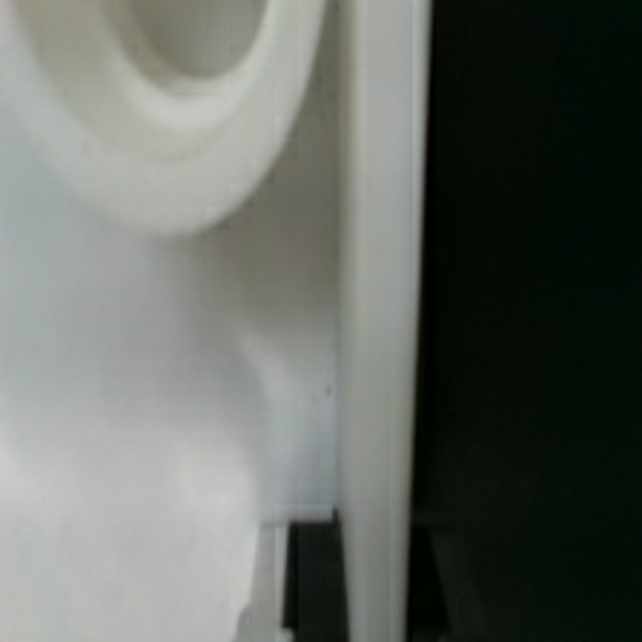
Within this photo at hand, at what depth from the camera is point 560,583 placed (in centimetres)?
10.2

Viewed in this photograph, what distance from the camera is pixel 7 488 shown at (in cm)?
10.5

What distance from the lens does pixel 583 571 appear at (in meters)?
0.10
